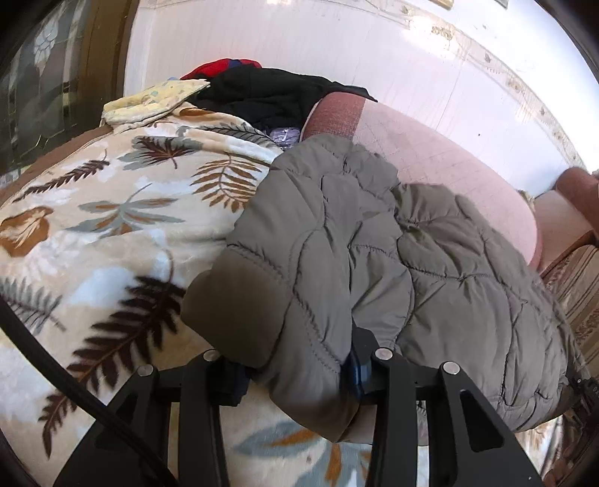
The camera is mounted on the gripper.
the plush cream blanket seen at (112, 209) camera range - 233 millimetres
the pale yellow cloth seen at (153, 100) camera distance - 417 millimetres
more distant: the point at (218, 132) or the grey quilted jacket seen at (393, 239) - the point at (218, 132)
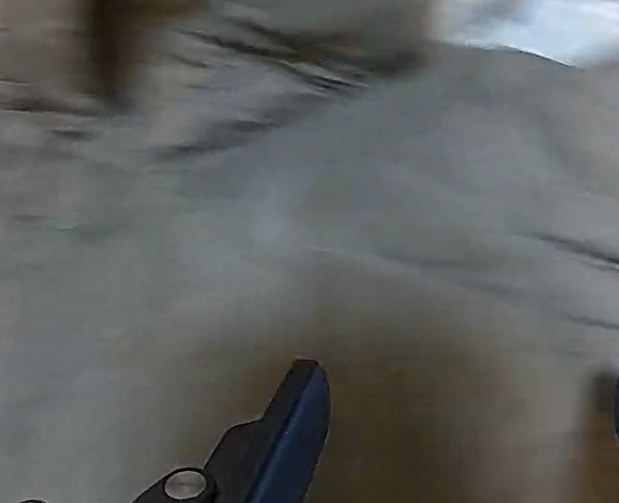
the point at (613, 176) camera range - 147 millimetres
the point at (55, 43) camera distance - 263 millimetres
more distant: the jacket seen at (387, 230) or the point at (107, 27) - the point at (107, 27)
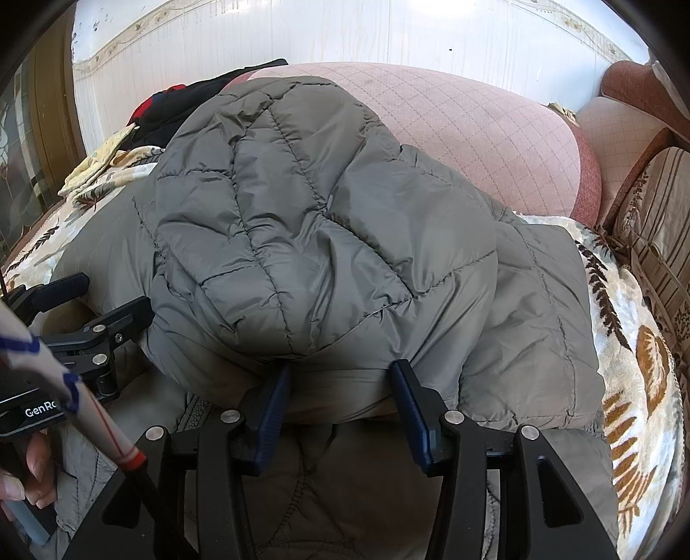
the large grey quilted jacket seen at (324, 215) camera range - 127 millimetres
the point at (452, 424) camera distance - 69 millimetres
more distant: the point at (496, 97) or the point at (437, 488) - the point at (496, 97)
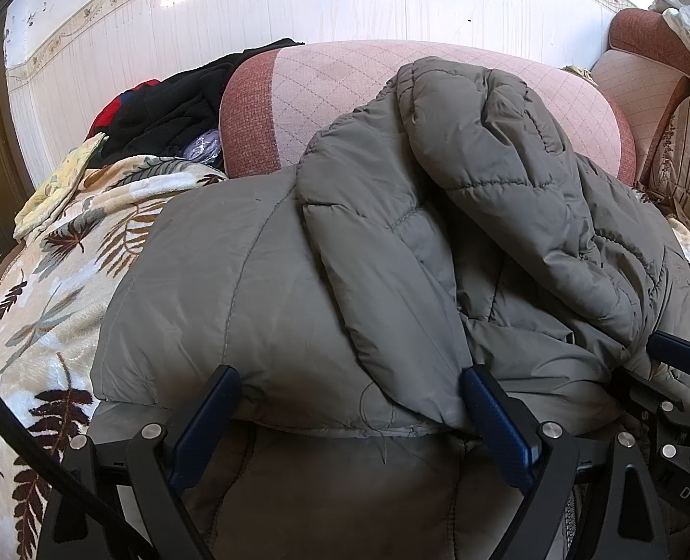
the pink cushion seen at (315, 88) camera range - 337 millimetres
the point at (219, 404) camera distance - 87 millimetres
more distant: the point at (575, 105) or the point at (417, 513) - the point at (575, 105)
